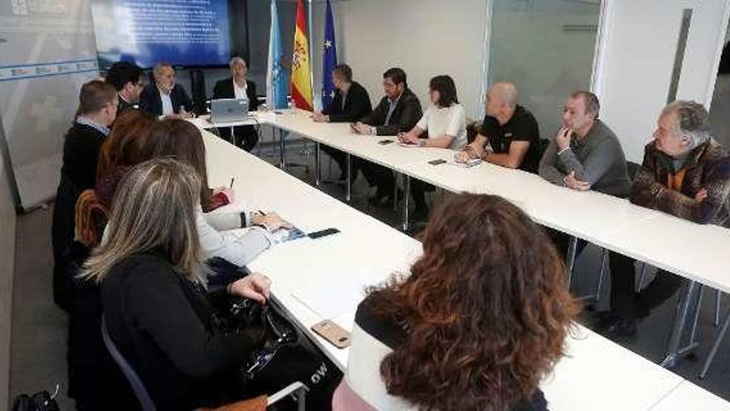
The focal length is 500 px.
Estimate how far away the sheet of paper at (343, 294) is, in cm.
172.1
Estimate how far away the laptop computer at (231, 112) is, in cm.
506.6
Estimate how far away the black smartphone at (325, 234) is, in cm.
223.8
